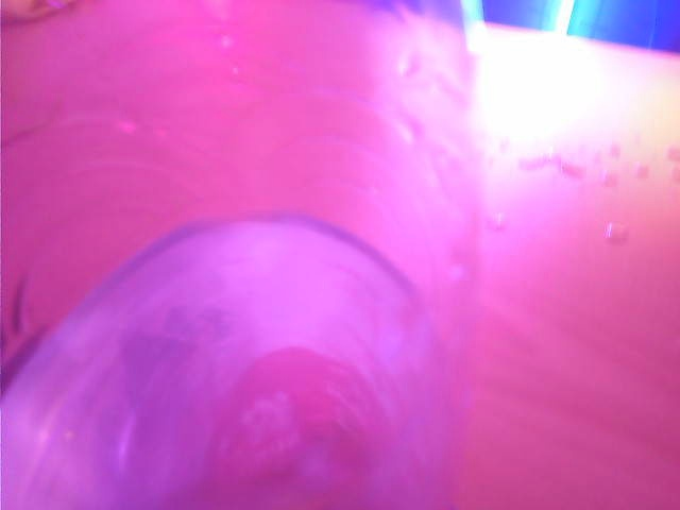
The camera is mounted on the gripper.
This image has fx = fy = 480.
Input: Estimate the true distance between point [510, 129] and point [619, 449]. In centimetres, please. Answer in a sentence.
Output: distance from point [510, 129] to point [619, 449] is roughly 24.6cm
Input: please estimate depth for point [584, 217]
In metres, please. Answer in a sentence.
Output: Along the camera's viewing axis, point [584, 217] is 0.291m out.
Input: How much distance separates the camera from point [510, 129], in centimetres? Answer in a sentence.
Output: From where the picture was taken, point [510, 129] is about 36.7cm away.
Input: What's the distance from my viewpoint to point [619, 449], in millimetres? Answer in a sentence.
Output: Along the camera's viewing axis, point [619, 449] is 192mm out.
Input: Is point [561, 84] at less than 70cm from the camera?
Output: Yep.
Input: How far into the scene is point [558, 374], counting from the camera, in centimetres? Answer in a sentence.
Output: The range from the camera to point [558, 374] is 21.8cm.
